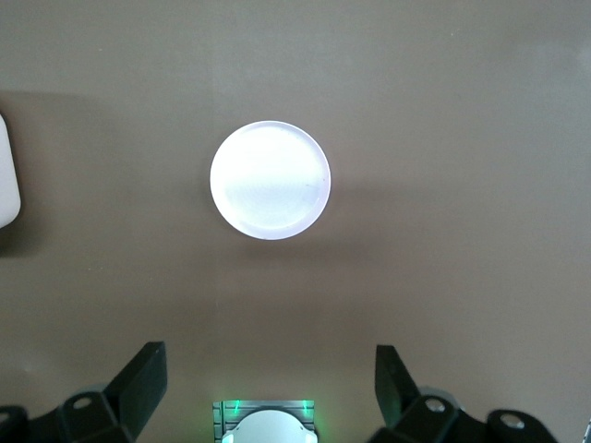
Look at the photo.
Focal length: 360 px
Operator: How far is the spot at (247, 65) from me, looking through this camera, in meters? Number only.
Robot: 0.518
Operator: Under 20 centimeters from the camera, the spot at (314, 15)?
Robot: no
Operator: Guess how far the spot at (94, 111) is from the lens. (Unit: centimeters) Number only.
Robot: 52.9
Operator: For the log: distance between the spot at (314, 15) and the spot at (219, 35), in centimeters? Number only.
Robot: 13.8
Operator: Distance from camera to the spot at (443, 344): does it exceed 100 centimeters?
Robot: no
